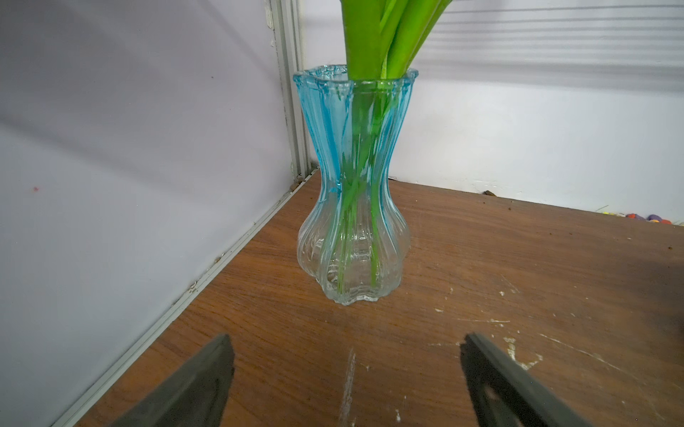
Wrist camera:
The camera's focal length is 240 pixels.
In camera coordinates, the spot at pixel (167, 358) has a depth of 21 cm.
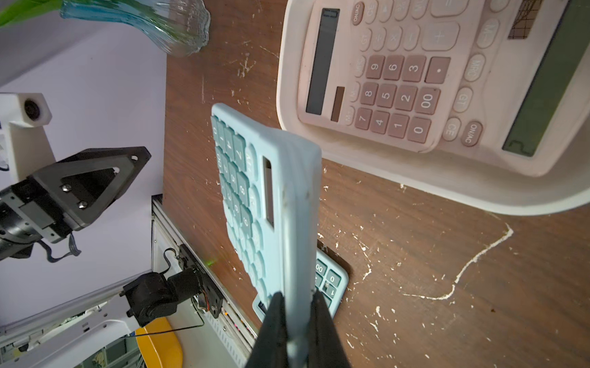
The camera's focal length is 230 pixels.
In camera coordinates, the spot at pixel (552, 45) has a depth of 14 cm.
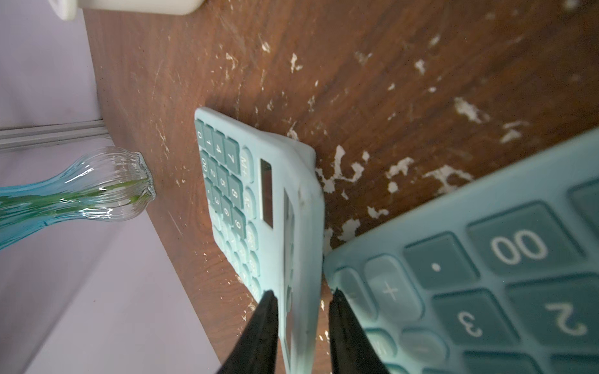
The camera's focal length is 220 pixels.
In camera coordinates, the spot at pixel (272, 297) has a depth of 9 cm.
